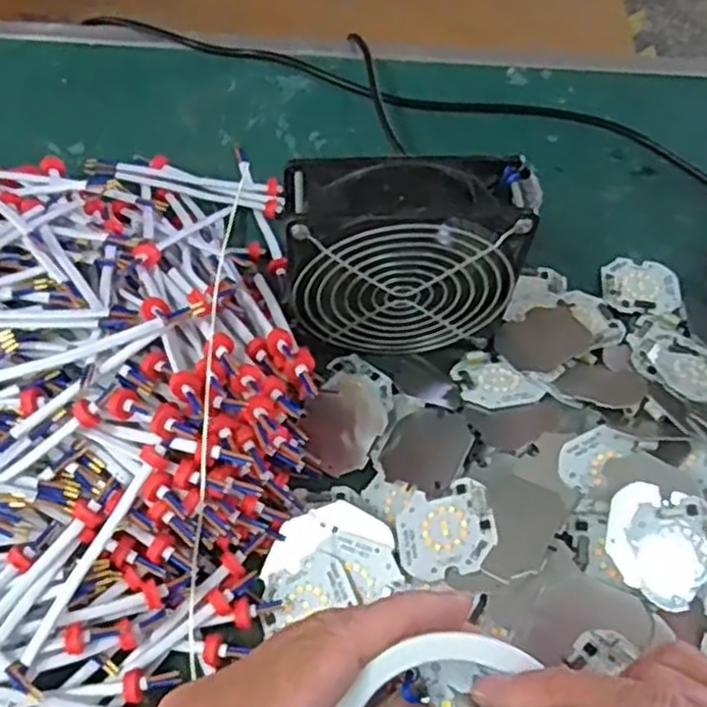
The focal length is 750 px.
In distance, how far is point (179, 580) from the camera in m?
0.346

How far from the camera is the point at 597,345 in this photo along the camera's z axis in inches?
17.19

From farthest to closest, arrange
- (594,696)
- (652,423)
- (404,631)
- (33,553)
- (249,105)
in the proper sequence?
(249,105), (652,423), (33,553), (404,631), (594,696)

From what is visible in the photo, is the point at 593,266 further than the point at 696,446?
Yes

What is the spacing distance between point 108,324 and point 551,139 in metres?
0.347

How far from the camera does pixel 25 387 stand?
0.347m

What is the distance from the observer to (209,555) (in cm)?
36.5

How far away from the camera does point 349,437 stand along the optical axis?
40.4cm

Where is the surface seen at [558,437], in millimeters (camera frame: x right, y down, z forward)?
(102, 42, 375)

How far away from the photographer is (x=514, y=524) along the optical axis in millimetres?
345

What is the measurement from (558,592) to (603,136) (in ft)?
1.149

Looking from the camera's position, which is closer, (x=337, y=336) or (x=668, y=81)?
(x=337, y=336)

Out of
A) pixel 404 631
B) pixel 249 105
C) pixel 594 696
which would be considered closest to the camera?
pixel 594 696

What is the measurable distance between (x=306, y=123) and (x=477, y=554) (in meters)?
0.335

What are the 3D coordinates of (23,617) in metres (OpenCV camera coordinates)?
(-0.145, 0.115, 0.328)

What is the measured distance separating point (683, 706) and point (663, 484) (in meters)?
0.193

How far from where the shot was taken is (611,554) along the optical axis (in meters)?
0.342

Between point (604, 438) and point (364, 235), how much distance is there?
157 mm

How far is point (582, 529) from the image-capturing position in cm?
34.9

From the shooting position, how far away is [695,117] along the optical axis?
561mm

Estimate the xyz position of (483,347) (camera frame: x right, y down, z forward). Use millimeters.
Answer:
(76, -4, 439)

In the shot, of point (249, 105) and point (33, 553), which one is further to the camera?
point (249, 105)
